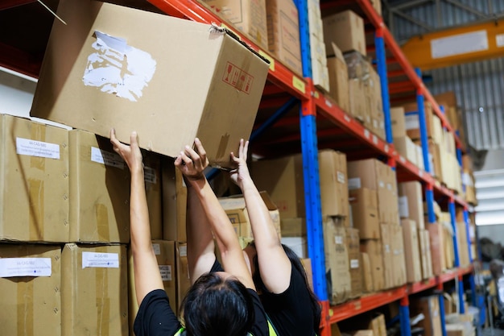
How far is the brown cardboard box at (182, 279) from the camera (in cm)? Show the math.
Edge pixels: (176, 242), (178, 315)
Real size ~ 29.2 cm
Size in the image = sqrt((178 - 176)**2 + (315 - 242)**2) = 73 px
Focal length ~ 560 px
Distance = focal length * real size / size in the image = 560 * 29.2 / 73 = 224.0 cm
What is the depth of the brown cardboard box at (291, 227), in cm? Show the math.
Edge pixels: (280, 227), (305, 227)
Real size ~ 16.6 cm
Size in the image = 305 - 280 = 25 px
Distance = focal length * real size / size in the image = 560 * 16.6 / 25 = 371.8 cm
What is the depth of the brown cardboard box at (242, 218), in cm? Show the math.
Edge pixels: (230, 220), (279, 212)
Real size ~ 26.4 cm
Size in the image = sqrt((279 - 230)**2 + (220 - 212)**2) = 50 px
Distance = focal length * real size / size in the image = 560 * 26.4 / 50 = 295.7 cm
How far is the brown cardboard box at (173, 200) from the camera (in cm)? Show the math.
Edge pixels: (173, 159), (175, 241)
Real size ~ 33.6 cm
Size in the image = sqrt((175 - 173)**2 + (241 - 159)**2) = 82 px
Distance = focal length * real size / size in the image = 560 * 33.6 / 82 = 229.5 cm
